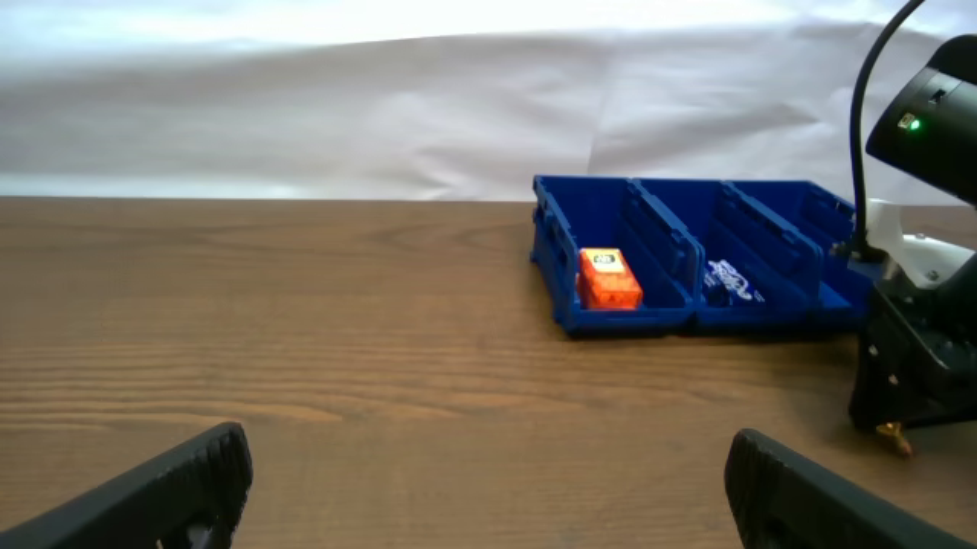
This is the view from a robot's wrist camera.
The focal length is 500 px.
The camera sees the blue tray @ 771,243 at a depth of 42.8 cm.
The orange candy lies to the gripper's right.
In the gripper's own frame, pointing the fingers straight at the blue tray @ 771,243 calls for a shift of 23.4 cm to the right and 9.2 cm down.
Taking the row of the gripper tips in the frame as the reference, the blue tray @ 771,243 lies above it.
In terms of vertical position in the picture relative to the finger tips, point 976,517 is further down.
